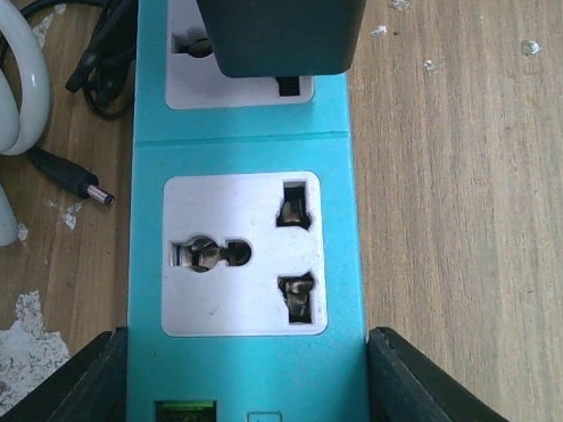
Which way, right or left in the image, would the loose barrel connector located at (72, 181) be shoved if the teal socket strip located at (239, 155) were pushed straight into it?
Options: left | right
left
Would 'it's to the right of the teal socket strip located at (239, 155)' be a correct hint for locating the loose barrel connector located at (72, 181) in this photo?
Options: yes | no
no
